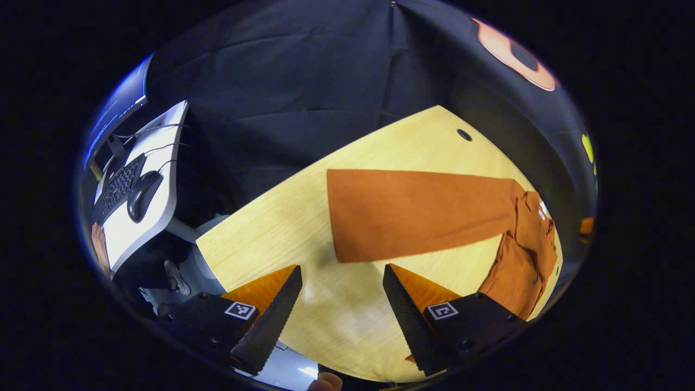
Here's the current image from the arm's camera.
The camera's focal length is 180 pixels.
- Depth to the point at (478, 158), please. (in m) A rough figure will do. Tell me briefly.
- The point at (478, 158) has a depth from the camera of 0.31m.
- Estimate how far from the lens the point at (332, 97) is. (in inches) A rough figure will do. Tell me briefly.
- The depth of the point at (332, 97) is 19in.
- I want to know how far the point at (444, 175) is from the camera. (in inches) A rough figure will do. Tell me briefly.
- From where the picture was taken, the point at (444, 175) is about 10in away.
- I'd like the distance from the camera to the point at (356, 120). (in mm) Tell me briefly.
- The distance from the camera to the point at (356, 120) is 611mm.
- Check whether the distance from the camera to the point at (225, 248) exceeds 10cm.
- Yes
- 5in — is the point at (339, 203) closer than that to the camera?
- No
